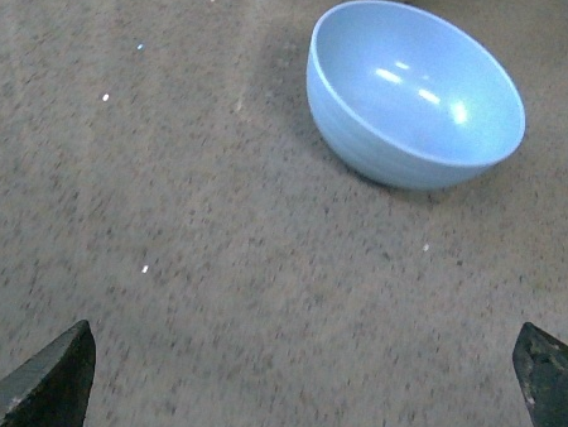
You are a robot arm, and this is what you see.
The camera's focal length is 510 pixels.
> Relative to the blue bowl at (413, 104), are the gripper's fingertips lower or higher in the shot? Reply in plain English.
The gripper's fingertips are lower in the shot.
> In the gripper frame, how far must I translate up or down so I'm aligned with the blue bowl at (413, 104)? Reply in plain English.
In the gripper frame, the vertical correction needed to align with the blue bowl at (413, 104) is 2.7cm down.
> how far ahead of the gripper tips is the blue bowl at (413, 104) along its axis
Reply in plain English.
Along the gripper's pointing direction, the blue bowl at (413, 104) lies ahead of the fingertips by 27.3cm.
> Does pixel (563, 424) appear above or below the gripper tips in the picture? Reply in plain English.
Pixel (563, 424) appears below the gripper tips in the picture.
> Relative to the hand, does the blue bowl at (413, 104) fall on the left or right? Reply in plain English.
Relative to my fingers, the blue bowl at (413, 104) is on my right.
